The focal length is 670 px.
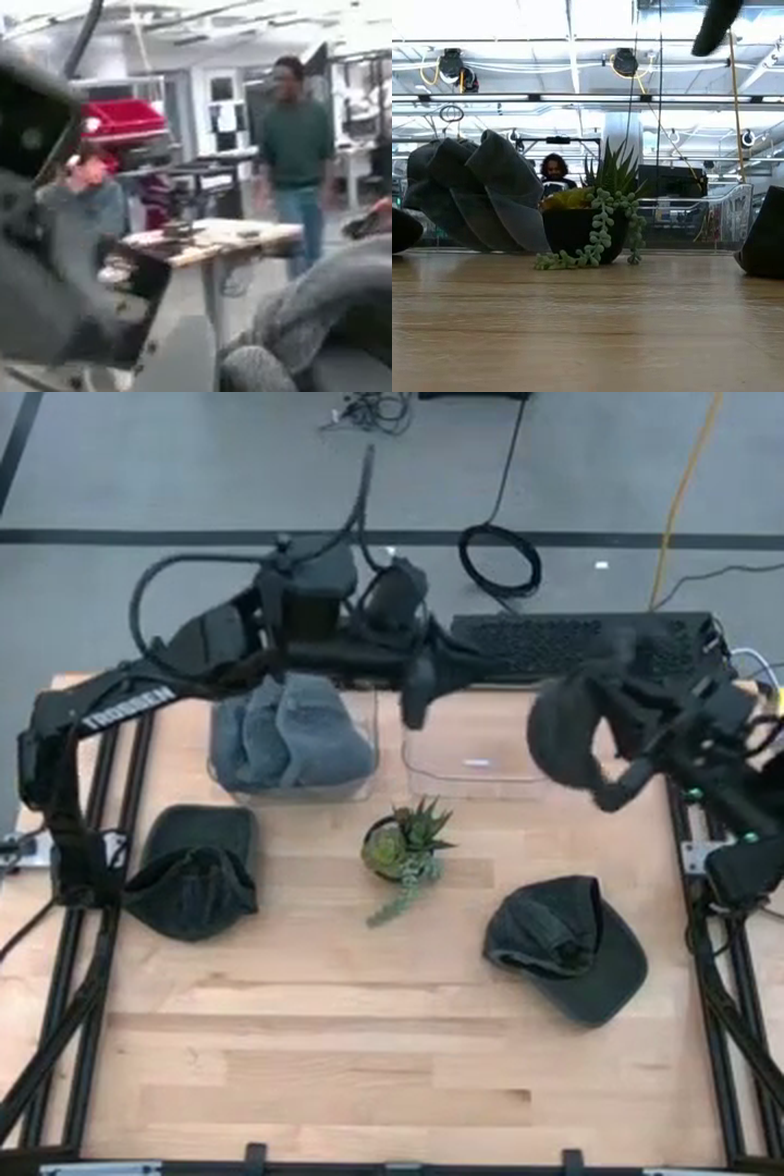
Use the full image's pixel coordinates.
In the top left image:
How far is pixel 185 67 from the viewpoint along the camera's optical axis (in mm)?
5868

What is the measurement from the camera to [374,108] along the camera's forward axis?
5869 millimetres

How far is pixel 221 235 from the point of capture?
3.228 m

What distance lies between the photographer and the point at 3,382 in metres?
2.863

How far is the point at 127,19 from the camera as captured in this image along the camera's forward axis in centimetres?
574.6

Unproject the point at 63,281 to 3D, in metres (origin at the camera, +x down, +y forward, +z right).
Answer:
(0.032, 0.250, -0.050)

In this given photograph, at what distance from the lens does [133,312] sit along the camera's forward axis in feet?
0.961

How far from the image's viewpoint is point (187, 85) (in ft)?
19.280

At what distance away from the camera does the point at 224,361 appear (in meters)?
0.089

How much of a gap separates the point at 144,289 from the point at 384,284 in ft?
0.680

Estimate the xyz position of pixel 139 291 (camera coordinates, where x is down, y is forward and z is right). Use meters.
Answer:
(0.043, 0.298, -0.025)

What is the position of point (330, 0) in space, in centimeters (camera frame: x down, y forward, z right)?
(-164.7, 578.0, 114.3)

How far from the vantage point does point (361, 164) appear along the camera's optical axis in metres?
5.925
